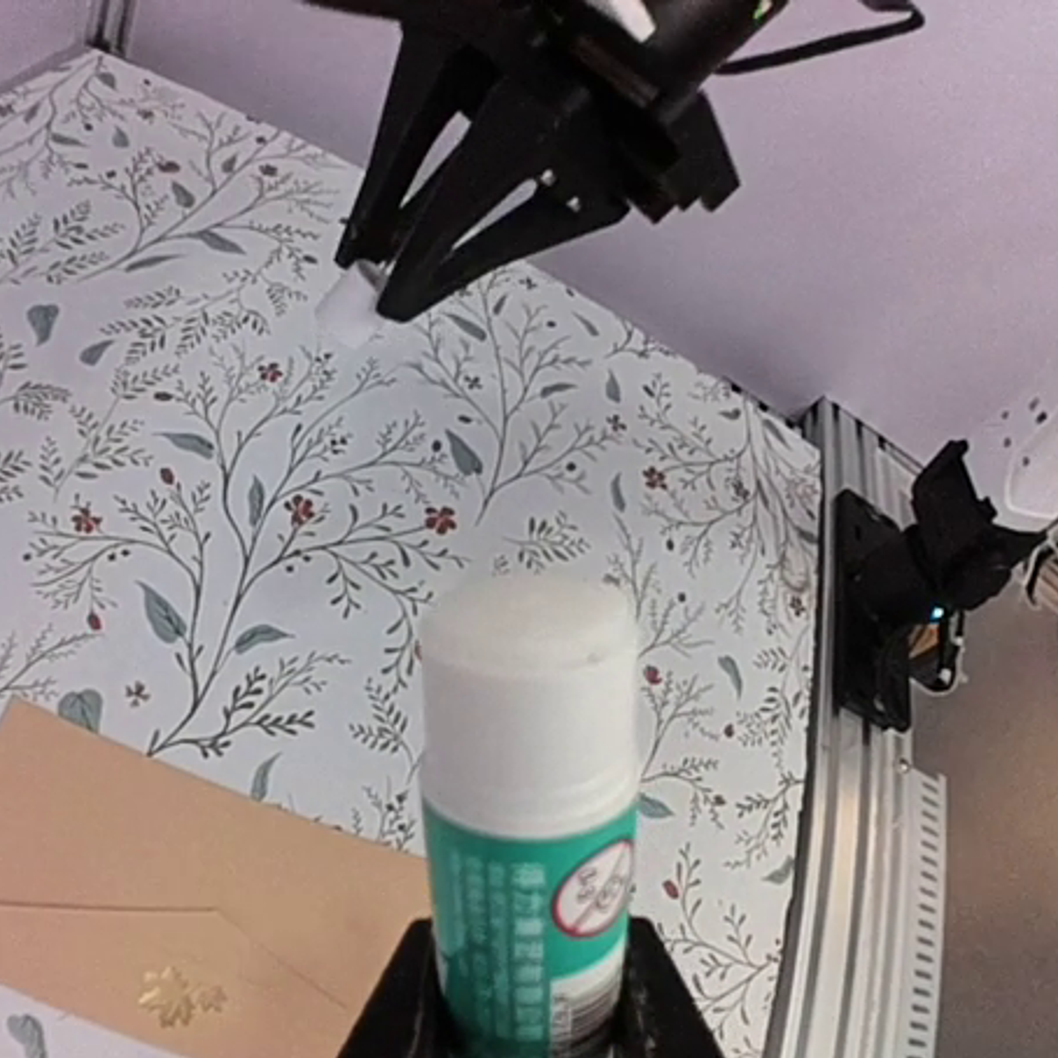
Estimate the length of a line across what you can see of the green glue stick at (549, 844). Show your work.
True span ≈ 1.7 cm
Opposite edges: (425, 844), (635, 844)
Apparent span = 635 − 425 = 210 px
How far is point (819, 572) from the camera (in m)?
0.544
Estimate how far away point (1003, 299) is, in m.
0.565
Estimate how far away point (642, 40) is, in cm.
16.4
